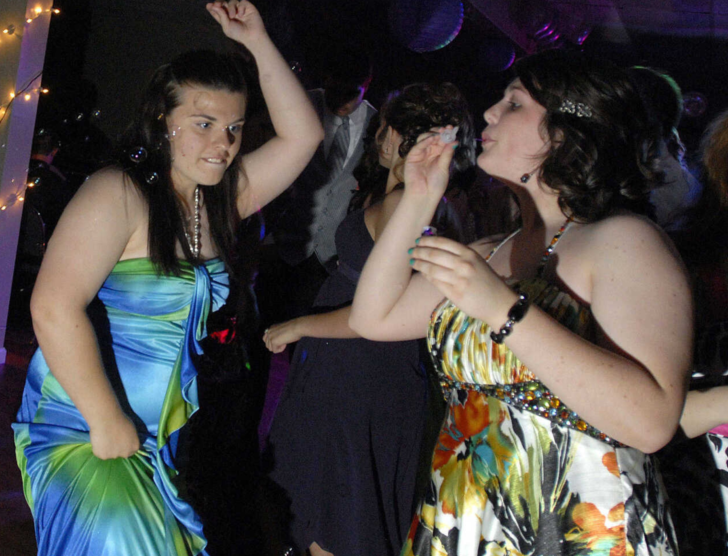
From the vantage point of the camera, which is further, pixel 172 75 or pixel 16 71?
pixel 16 71

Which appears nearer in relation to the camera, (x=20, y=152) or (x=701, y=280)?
(x=701, y=280)

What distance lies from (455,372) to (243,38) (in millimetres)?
991

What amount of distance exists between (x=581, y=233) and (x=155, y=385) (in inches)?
38.3

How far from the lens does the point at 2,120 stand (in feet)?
13.2

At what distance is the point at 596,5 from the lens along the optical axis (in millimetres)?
6170

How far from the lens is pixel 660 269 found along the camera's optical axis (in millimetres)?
1051

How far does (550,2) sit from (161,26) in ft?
15.6

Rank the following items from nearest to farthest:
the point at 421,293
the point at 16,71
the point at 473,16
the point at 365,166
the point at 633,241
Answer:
1. the point at 633,241
2. the point at 421,293
3. the point at 365,166
4. the point at 16,71
5. the point at 473,16

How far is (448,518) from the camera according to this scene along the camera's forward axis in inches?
48.4

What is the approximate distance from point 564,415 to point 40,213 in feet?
14.7

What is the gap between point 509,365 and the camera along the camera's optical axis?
3.72 feet

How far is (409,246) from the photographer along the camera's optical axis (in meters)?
1.33

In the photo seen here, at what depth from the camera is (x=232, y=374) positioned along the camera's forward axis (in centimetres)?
232

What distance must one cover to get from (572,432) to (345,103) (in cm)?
214

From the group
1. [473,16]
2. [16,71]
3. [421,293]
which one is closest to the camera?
[421,293]

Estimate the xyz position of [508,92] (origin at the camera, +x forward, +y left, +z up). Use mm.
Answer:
(1360, -287, 367)

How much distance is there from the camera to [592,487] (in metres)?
1.09

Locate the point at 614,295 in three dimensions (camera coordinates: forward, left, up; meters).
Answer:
(1.06, -0.38, -0.03)

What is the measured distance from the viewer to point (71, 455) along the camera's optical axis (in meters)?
1.45

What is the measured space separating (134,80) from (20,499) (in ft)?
24.8

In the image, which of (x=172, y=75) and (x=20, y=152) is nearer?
(x=172, y=75)

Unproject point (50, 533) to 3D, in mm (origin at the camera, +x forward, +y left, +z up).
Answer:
(1414, 627, -510)
